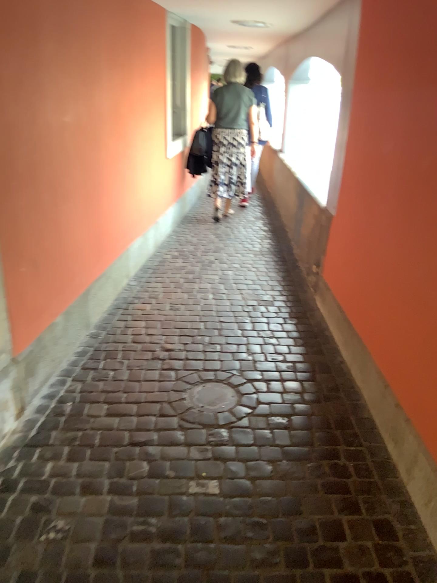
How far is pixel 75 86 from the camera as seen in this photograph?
2.55 m

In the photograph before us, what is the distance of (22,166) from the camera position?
6.83 ft

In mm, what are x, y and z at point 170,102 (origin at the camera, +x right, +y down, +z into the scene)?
(-468, -1822, 4816)

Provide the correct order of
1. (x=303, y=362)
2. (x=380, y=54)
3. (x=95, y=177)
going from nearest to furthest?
(x=380, y=54), (x=303, y=362), (x=95, y=177)

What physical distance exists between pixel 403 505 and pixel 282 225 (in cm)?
345

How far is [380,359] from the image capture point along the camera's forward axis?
2152mm

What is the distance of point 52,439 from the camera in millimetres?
2068

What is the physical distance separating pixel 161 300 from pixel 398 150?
1909 mm

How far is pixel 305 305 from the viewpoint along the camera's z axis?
338 cm

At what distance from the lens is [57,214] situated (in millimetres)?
2473

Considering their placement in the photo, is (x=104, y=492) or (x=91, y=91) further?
(x=91, y=91)

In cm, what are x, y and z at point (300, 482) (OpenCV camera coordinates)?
(32, 77, 189)

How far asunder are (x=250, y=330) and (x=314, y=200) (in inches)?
44.2

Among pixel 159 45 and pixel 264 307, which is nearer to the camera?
pixel 264 307

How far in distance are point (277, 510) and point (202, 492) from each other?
29cm

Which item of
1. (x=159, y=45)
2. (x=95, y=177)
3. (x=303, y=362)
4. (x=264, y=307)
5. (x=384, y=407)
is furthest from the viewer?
(x=159, y=45)

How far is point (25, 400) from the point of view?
2.23 m

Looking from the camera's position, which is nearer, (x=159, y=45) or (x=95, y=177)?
(x=95, y=177)

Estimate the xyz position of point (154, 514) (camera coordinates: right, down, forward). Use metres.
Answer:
(-0.23, 0.83, 1.74)

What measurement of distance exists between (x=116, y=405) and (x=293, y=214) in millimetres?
2732

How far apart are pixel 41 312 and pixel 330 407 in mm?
1476

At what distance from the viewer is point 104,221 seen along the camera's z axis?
324 centimetres

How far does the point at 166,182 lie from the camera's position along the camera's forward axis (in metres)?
4.86
